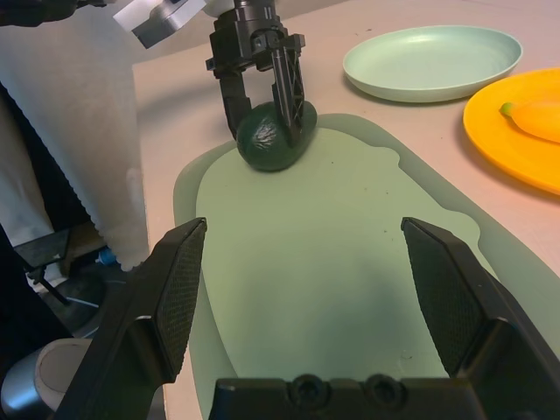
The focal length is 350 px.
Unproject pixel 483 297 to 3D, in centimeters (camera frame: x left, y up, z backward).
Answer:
(-5.0, -2.1, -8.2)

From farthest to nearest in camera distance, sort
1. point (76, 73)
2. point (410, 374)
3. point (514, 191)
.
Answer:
point (76, 73) > point (514, 191) > point (410, 374)

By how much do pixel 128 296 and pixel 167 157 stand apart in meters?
0.326

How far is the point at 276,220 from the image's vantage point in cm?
28.1

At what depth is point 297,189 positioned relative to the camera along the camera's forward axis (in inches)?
11.99

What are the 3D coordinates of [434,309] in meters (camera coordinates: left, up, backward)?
(-0.048, -0.030, -0.103)

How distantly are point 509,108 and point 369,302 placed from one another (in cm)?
23.9

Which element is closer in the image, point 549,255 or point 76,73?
point 549,255

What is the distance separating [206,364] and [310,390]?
6.39 inches

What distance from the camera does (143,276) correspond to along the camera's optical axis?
90 mm

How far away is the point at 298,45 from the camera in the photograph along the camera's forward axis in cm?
28.7

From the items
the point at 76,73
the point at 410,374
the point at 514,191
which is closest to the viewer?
the point at 410,374

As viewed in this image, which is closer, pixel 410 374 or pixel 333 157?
pixel 410 374

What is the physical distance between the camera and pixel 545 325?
0.184m

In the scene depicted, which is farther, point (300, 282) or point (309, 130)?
point (309, 130)

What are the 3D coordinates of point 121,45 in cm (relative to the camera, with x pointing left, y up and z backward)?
(40.0, 42.8, -88.6)

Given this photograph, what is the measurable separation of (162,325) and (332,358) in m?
0.138

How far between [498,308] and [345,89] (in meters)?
0.402

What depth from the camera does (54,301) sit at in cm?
113.1

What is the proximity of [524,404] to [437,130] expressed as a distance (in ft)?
1.019

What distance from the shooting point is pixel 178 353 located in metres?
0.093

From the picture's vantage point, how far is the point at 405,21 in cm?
57.4

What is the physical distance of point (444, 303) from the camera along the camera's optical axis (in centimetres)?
9.7
